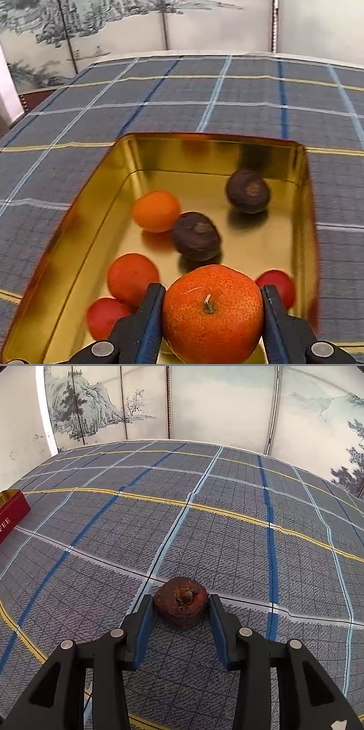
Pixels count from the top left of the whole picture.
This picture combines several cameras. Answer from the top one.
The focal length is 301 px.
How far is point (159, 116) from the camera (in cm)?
39.5
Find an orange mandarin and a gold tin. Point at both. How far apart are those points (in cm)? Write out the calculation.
Orange mandarin: at (212, 317), depth ≈ 9.1 cm
Gold tin: at (160, 148), depth ≈ 28.3 cm
Offset in the image plane ≈ 10.7 cm
Depth offset = 28.3 - 9.1 = 19.2 cm
Distance = √(offset in the image plane² + depth offset²) = √(10.7² + 19.2²) = 22.0 cm
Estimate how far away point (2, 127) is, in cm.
133.4
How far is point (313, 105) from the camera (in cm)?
40.1
